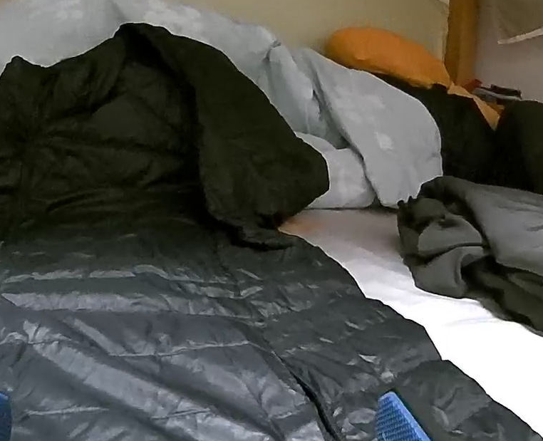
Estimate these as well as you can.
Point (218,110) — depth? Use m.

Close to 0.474m.

Point (431,275) is how far from the camera? Use m.

It's about 0.366m away.

Is it the case that the grey quilted jacket @ (125,353) lies farther from the camera than the crumpled dark green garment @ (529,266)? (yes/no)

No.

How much further from the camera does point (349,155) appear to be than point (308,390)? Use m.

by 0.461m

Is the camera more than 0.16m away from point (512,209)? (yes/no)

Yes.

Tell me the distance from the viewpoint to point (327,323). Use m.

It's about 0.252m away.

depth from camera for point (177,239)
Use m.

Roughly 0.367m from the viewpoint.

The grey quilted jacket @ (125,353) is how far from the crumpled dark green garment @ (529,266)? Use m.

Just about 0.288m.

